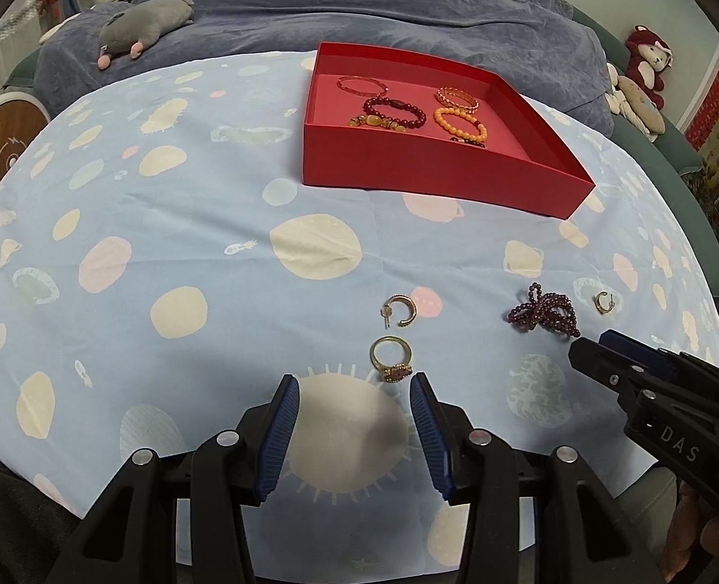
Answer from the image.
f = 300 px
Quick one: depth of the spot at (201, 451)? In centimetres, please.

6.6 centimetres

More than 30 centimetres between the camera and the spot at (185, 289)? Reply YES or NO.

NO

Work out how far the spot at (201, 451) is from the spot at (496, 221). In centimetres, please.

22.8 centimetres

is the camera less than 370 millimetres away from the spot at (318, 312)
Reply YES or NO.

YES

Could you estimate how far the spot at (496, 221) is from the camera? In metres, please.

0.210 metres

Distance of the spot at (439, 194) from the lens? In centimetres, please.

21.0 centimetres

